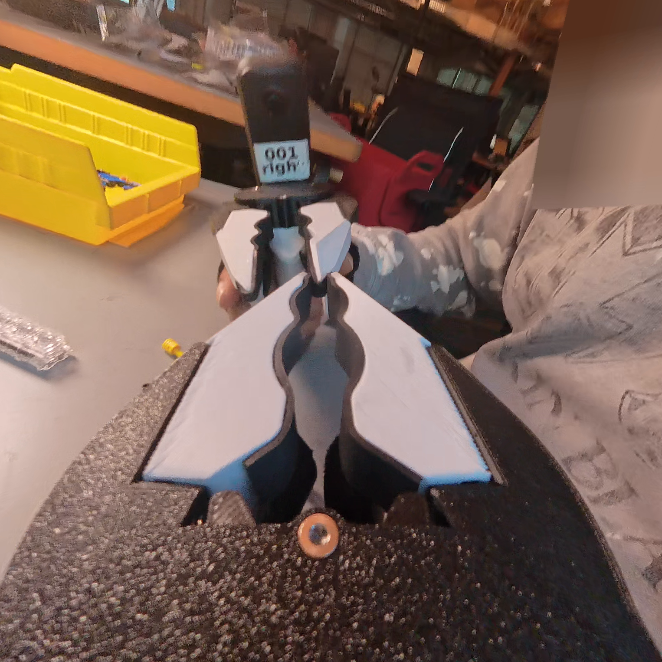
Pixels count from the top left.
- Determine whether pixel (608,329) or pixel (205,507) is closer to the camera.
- It looks like pixel (205,507) is nearer.
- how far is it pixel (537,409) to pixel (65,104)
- approx 64.1 centimetres
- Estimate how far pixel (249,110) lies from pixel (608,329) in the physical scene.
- About 26.4 centimetres, straight-line.
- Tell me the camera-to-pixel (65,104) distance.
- Maybe 44.3 centimetres.
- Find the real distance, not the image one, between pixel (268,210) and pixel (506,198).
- approx 26.3 centimetres
